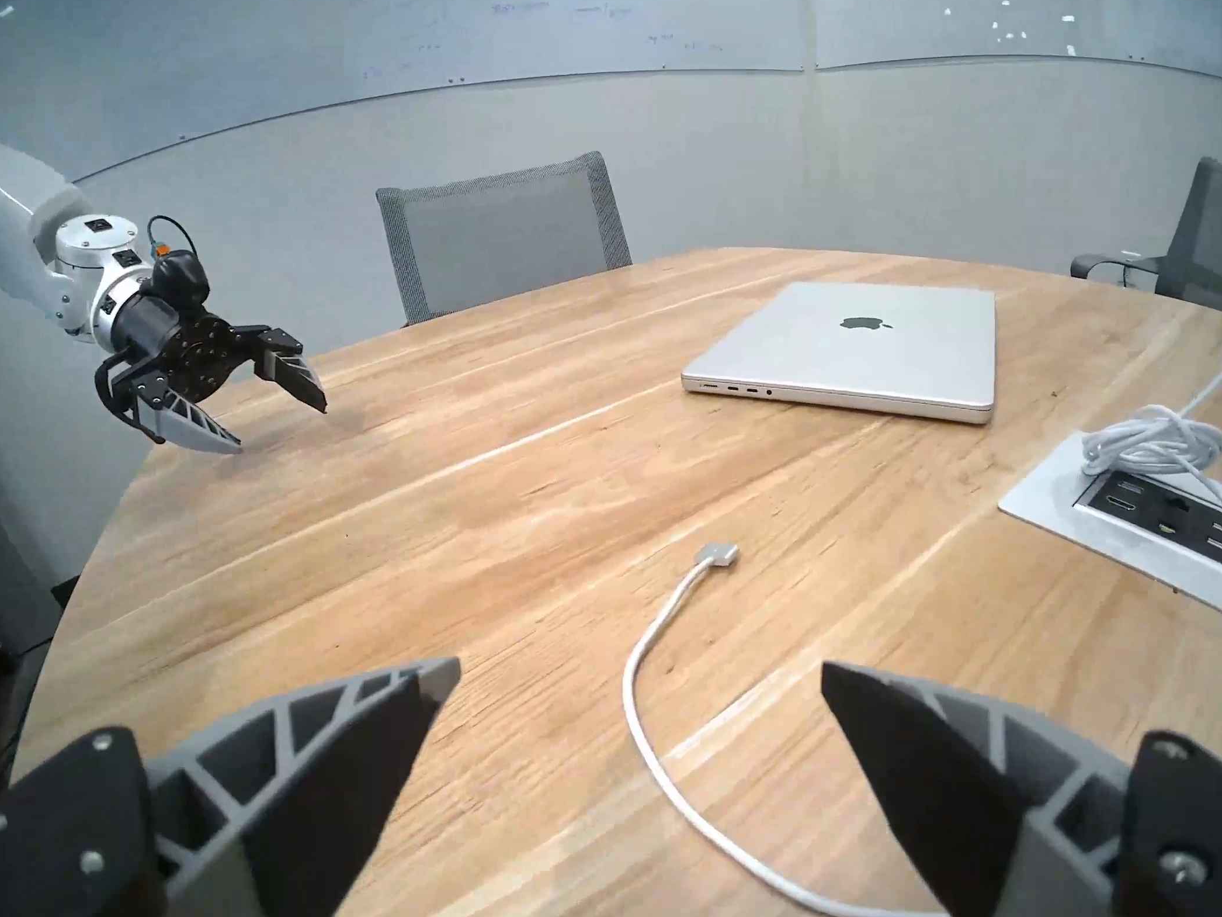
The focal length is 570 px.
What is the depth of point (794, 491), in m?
0.313
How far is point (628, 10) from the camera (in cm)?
184.8
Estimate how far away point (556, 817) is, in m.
0.174
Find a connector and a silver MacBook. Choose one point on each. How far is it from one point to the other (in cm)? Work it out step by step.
Connector: at (723, 554), depth ≈ 26.2 cm
Silver MacBook: at (848, 345), depth ≈ 45.1 cm
Gap in the image plane ≈ 20.3 cm
Depth gap = 45.1 - 26.2 = 18.9 cm
Straight-line distance = sqrt(gap in the image plane^2 + depth gap^2) = sqrt(20.3^2 + 18.9^2) = 27.7 cm
